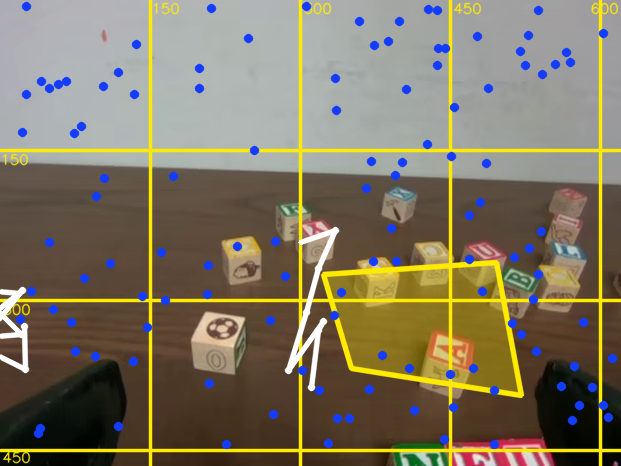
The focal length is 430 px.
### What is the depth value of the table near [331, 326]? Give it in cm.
35 cm.

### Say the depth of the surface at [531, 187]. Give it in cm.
64 cm.

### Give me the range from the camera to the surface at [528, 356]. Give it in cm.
33 cm.

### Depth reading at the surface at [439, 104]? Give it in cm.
59 cm.

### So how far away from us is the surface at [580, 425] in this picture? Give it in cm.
7 cm.

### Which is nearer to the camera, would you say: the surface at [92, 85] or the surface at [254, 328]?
The surface at [254, 328].

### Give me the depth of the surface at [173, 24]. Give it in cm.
53 cm.

